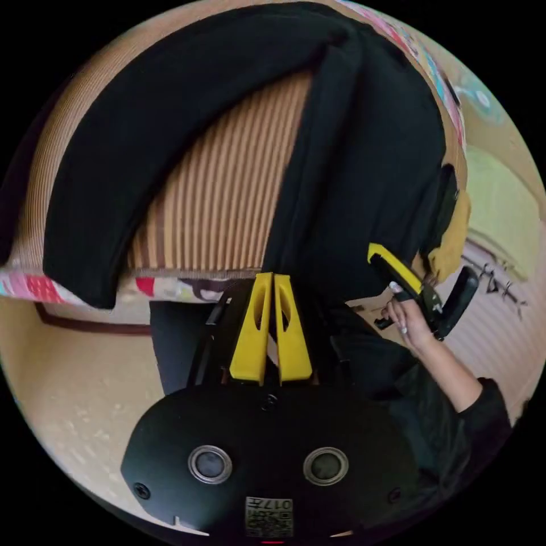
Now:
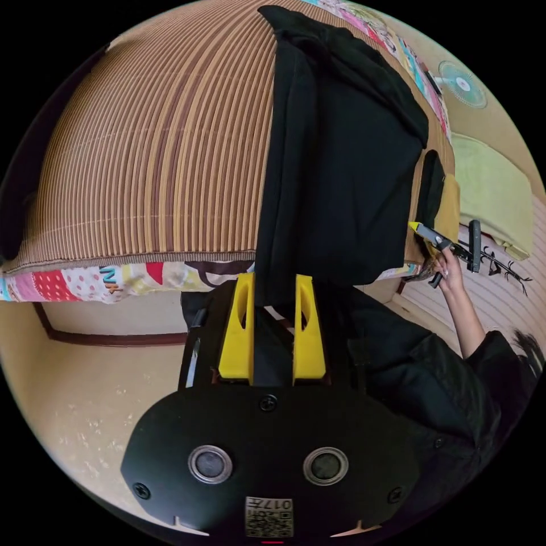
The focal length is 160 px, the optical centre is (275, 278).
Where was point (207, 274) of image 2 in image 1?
[202, 291]
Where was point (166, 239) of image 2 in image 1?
[157, 254]
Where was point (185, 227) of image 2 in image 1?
[178, 242]
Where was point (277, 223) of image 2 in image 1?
[282, 243]
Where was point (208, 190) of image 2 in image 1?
[206, 201]
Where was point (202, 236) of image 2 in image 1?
[197, 252]
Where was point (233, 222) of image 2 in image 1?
[233, 238]
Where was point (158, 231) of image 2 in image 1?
[148, 245]
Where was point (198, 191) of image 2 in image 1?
[195, 202]
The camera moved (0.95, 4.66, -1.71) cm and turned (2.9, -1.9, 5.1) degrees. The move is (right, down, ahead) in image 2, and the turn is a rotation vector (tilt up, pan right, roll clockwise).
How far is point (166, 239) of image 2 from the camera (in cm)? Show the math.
Match in image 1: (157, 254)
Lens distortion: too large to triangulate
Estimated depth ≈ 19.1 cm
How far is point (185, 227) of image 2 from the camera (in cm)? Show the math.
Match in image 1: (178, 242)
Lens distortion: too large to triangulate
Estimated depth ≈ 19.7 cm
